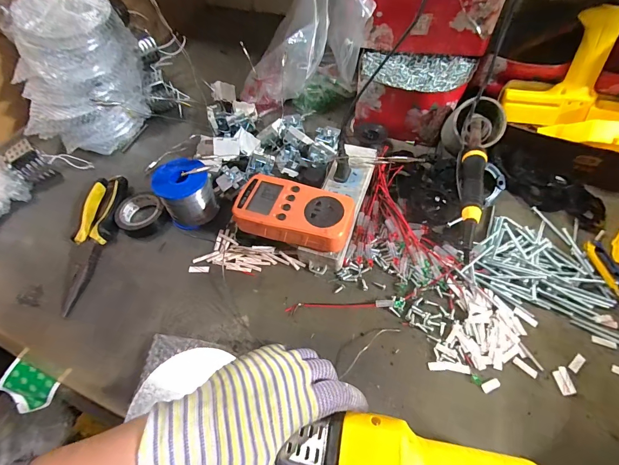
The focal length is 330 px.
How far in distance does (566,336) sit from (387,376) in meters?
0.192

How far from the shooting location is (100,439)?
9.38 inches

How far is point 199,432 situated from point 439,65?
548mm

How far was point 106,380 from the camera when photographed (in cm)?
32.4

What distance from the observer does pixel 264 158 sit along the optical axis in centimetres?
43.4

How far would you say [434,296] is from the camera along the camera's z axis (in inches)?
14.31

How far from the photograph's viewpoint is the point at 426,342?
33.5 centimetres

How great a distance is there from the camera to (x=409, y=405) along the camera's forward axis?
0.303m

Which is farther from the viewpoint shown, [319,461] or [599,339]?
[599,339]

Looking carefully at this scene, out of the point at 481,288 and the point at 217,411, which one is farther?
the point at 481,288

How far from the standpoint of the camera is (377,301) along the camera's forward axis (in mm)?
357

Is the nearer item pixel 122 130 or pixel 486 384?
pixel 486 384

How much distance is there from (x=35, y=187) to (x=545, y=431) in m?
0.684

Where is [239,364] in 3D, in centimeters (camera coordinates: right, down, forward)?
(-6.0, 11.3, 28.2)

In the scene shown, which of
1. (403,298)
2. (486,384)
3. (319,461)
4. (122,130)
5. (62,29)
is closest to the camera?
(319,461)

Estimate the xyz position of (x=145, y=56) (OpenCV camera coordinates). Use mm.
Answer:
(-272, -291, 543)

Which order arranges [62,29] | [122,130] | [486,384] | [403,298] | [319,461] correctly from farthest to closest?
[122,130], [62,29], [403,298], [486,384], [319,461]

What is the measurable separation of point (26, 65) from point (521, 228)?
0.695m

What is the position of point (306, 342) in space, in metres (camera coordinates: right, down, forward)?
(-0.003, 0.114, 0.340)

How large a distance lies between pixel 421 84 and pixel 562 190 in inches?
9.58

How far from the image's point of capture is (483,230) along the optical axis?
16.21 inches

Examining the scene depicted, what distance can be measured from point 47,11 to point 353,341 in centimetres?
59.4

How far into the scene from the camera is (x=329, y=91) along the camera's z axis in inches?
21.62
